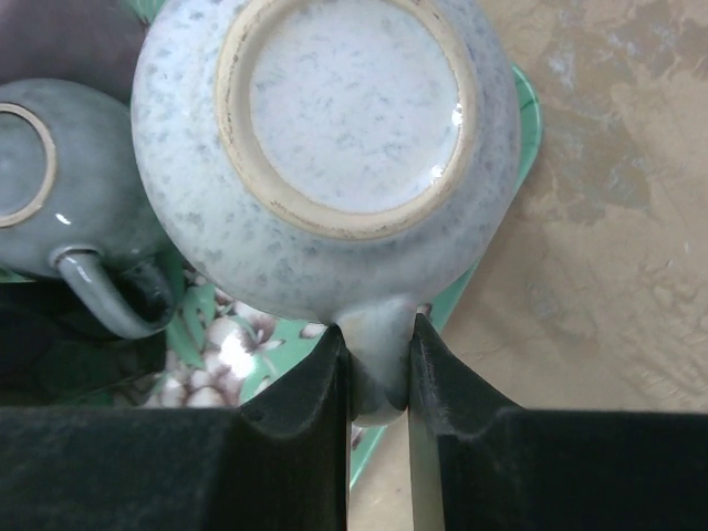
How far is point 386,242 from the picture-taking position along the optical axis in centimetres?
10.3

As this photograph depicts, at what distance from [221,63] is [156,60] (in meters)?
0.020

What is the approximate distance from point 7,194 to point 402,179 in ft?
0.638

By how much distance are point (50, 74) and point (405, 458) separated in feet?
0.906

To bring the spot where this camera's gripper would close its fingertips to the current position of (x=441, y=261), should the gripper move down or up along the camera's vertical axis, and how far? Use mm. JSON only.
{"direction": "up", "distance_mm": 19}

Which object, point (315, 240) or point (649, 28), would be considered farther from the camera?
point (649, 28)

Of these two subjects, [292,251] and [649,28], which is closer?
[292,251]

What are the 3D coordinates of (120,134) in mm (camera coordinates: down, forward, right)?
(-58, 221, -104)

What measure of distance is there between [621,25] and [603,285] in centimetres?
14.7

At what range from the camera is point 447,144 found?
9.8 cm

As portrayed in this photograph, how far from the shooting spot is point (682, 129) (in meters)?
0.251

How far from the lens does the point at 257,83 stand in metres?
0.096

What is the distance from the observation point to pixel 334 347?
111 millimetres

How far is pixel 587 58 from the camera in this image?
0.262 m

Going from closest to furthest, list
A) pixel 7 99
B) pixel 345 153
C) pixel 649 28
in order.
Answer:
pixel 345 153 < pixel 7 99 < pixel 649 28

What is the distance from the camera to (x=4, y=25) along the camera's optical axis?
0.227 m

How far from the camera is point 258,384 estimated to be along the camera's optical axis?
0.279m

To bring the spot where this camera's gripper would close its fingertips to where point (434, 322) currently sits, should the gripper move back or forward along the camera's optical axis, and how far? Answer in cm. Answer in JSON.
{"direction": "forward", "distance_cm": 10.6}

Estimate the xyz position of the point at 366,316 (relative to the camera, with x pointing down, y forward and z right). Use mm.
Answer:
(12, 114, 3)

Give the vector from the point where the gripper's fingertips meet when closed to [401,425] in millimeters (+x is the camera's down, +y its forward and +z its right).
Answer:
(72, 118, 18)

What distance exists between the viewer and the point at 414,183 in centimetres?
9.9

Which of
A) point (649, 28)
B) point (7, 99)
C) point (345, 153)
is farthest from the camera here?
point (649, 28)

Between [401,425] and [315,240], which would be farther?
[401,425]

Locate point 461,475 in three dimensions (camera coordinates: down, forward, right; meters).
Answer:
(0.022, 0.049, 0.011)

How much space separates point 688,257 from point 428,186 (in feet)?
0.729

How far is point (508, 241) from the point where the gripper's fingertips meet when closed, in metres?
0.142

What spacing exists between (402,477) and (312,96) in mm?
230
